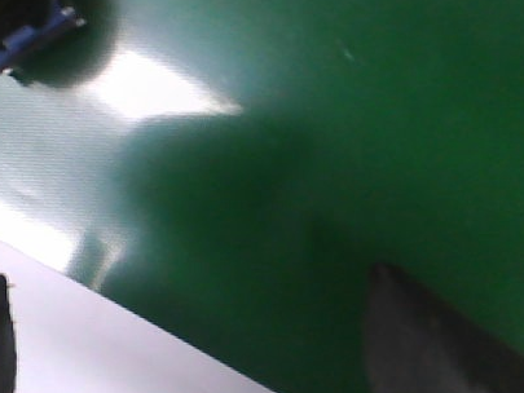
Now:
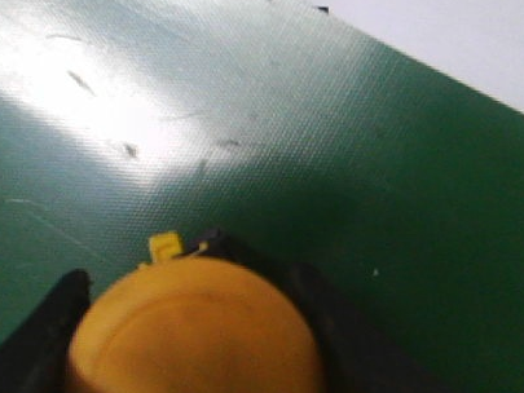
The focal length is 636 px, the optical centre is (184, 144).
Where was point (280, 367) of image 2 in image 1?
moved
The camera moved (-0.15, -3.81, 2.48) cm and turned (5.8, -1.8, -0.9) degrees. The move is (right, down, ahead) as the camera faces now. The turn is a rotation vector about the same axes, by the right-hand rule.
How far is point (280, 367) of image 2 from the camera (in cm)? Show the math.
In image 1: it moved, so can't triangulate
Depth ≈ 8.7 cm
